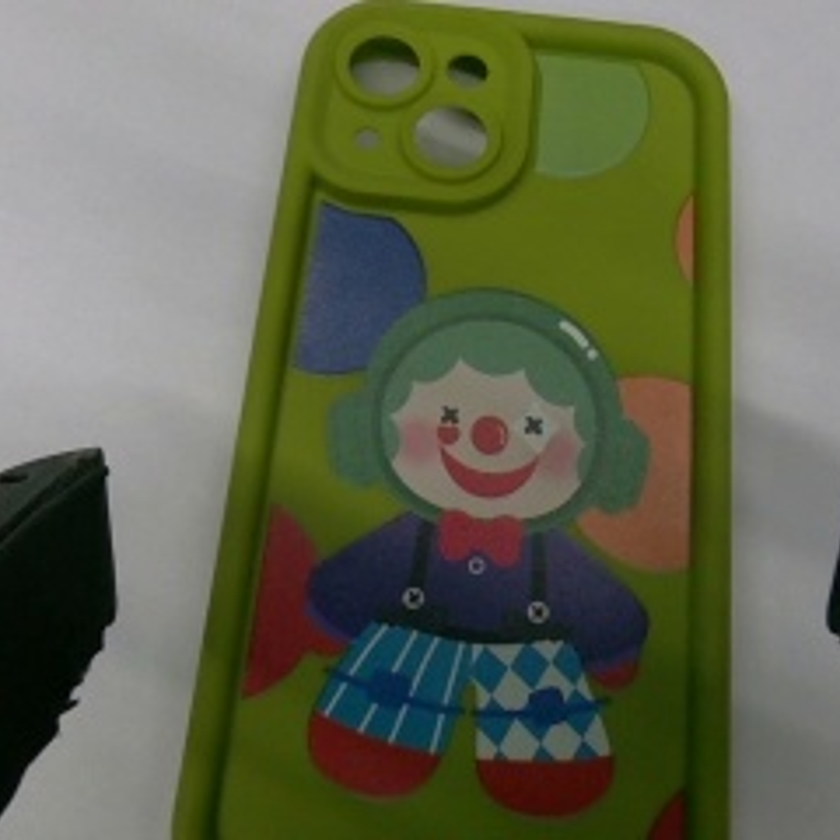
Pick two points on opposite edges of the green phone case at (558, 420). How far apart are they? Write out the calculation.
Real size ≈ 7.8 cm
Edges: (243, 420), (729, 420)
Size in the image = 729 - 243 = 486 px
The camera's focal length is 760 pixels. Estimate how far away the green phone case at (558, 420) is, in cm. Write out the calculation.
Depth = focal length * real size / size in the image = 760 * 7.8 / 486 = 12.2 cm
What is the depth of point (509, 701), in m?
0.112
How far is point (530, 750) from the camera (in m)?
0.110
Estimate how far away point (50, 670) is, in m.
0.075
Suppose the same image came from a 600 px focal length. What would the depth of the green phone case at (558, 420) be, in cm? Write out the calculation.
Depth = focal length * real size / size in the image = 600 * 7.8 / 486 = 9.6 cm
